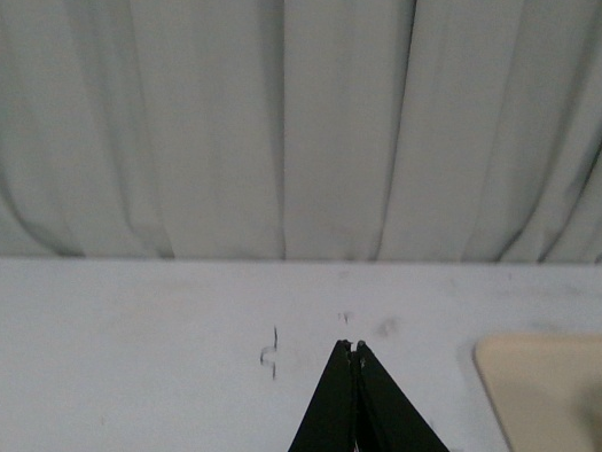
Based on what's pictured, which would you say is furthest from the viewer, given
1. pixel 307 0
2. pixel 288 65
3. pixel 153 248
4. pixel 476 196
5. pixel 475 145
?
pixel 153 248

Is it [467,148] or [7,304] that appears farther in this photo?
[7,304]

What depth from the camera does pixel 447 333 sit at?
0.480m

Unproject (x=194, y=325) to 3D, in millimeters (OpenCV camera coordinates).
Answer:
(-115, 107, 490)

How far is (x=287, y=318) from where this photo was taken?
1.638 ft

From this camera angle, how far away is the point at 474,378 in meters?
0.426

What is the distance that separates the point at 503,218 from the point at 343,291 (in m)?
0.213

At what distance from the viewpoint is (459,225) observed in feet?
1.795

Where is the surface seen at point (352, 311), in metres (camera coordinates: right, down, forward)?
(0.058, 0.096, 0.510)

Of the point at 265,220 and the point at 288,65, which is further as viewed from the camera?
the point at 265,220

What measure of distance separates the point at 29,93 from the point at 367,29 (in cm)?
33.6

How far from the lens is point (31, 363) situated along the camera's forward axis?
0.441 m

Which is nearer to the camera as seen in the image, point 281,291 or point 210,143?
point 210,143

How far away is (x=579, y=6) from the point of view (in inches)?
16.59

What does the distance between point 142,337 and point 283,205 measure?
8.33 inches

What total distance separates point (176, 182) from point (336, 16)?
240 mm

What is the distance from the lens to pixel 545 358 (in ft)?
1.460

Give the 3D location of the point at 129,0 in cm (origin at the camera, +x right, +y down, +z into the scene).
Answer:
(-15.6, -20.4, 42.2)

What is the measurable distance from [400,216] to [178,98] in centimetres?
27.6

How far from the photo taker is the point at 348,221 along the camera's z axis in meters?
0.547

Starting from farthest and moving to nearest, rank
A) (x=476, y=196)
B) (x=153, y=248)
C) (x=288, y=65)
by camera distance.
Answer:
(x=153, y=248) → (x=476, y=196) → (x=288, y=65)

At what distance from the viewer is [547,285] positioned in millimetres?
556

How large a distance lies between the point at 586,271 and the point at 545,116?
0.754 feet
